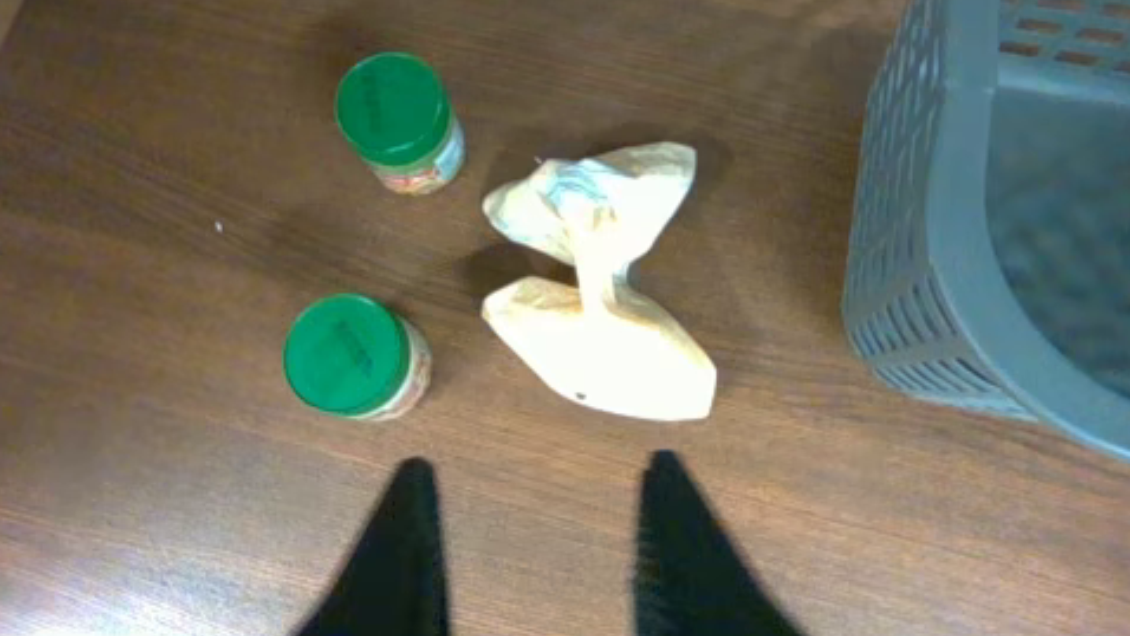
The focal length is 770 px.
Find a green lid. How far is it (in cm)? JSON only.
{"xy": [343, 344], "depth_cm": 42.1}
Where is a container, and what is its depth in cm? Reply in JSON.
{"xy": [1095, 247], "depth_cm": 48.0}
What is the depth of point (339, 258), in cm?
52.3
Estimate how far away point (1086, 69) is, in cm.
50.6
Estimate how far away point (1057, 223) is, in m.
0.485
